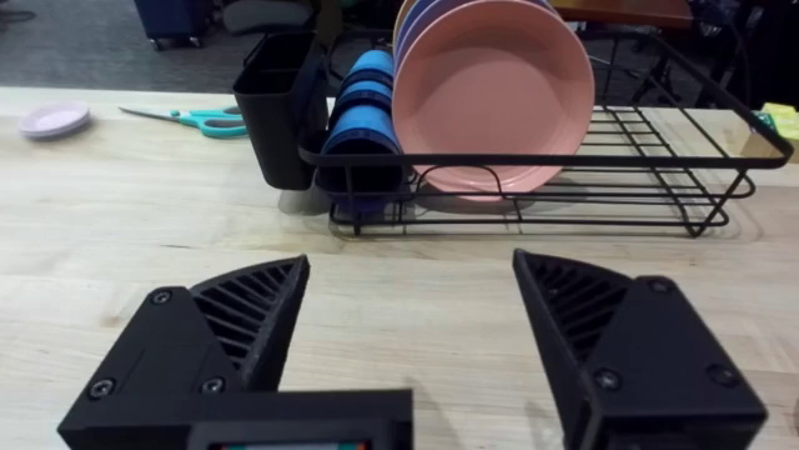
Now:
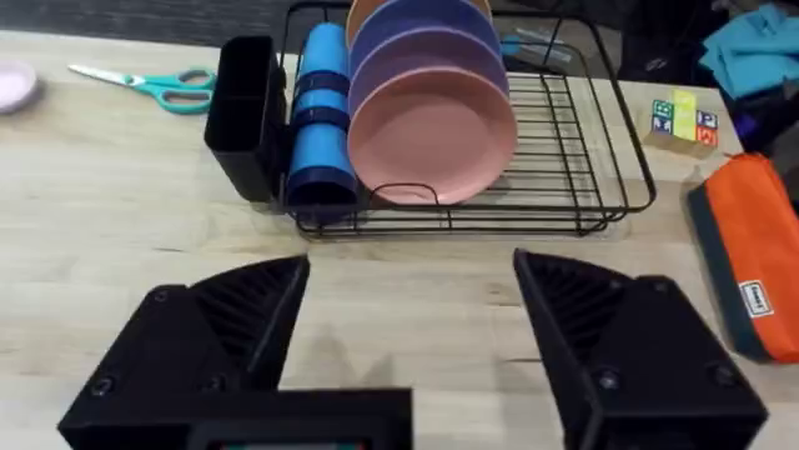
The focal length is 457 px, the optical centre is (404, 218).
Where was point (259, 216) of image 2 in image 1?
[287, 217]
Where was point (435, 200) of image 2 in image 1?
[498, 188]
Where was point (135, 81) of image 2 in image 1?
[181, 115]
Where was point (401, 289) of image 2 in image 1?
[460, 289]
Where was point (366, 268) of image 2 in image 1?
[413, 266]
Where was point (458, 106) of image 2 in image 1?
[520, 63]
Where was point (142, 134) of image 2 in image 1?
[176, 153]
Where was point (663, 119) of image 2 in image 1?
[762, 126]
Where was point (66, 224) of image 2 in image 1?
[70, 223]
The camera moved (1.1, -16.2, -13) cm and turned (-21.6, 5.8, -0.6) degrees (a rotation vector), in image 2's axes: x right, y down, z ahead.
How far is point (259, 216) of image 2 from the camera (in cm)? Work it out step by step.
Match in image 1: (287, 217)
Lens distortion: small
Corrected for the turn = (287, 217) rotated by (21.6, -5.8, 0.6) degrees = (225, 31)
Disparity in y = 31 − 216 = -185 px
Pixels from centre = 31 − 218 = -187 px
Depth = (focal length × move down − pixels from centre × move ahead) / disparity = (457 × (-16.2) − (-187) × (-13)) / (-185) = (-7403.4 − 2431) / (-185) = -9834.4 / (-185) = 53.2 cm
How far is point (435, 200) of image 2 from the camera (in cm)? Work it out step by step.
Match in image 1: (498, 188)
Lens distortion: small
Corrected for the turn = (498, 188) rotated by (21.6, -5.8, 0.6) degrees = (458, 4)
Disparity in y = 4 − 200 = -196 px
Pixels from centre = 4 − 218 = -214 px
Depth = (focal length × move down − pixels from centre × move ahead) / disparity = (457 × (-16.2) − (-214) × (-13)) / (-196) = (-7403.4 − 2782) / (-196) = -10185.4 / (-196) = 52.0 cm
